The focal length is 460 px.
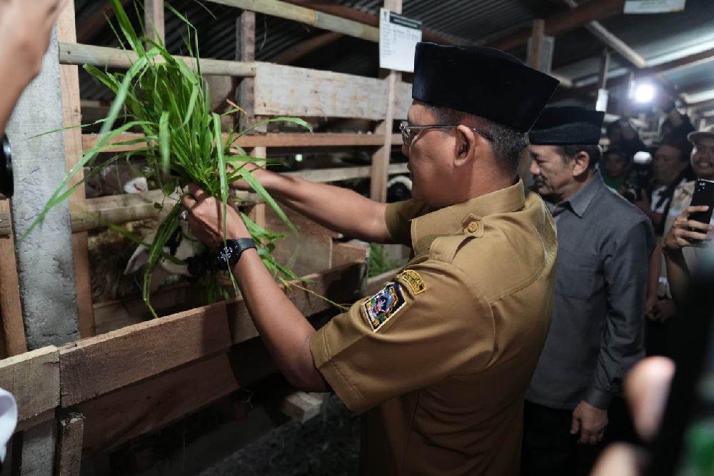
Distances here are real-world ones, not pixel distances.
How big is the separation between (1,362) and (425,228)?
3.77 ft

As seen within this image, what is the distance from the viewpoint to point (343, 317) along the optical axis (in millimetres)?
1222

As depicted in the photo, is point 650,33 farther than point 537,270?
Yes

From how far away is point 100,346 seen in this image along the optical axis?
117 cm

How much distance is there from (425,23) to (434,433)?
3573 millimetres

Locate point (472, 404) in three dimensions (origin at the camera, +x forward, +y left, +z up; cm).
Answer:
(133, -33, -48)

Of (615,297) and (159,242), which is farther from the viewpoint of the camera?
(615,297)

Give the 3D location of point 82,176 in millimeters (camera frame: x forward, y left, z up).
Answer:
(1709, 1015, 227)

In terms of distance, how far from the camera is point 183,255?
176 centimetres

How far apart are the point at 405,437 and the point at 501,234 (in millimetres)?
694

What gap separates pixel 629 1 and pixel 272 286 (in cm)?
425

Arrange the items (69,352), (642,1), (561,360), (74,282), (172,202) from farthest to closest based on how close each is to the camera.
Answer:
(642,1) > (561,360) > (172,202) > (74,282) > (69,352)

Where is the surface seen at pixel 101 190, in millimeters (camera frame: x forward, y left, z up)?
(2412, 1332, 246)

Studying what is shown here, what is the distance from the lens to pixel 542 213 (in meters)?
1.54

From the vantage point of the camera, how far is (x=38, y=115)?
136 centimetres

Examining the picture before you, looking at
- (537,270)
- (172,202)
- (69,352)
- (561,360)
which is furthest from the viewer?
(561,360)

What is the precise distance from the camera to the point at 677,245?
2.18m

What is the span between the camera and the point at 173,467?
202 cm

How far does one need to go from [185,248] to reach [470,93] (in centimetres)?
116

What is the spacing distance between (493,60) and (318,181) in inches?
59.1

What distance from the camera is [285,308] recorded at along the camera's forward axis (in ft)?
4.21

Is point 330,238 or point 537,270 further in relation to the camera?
point 330,238

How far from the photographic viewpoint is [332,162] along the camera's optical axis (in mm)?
3467
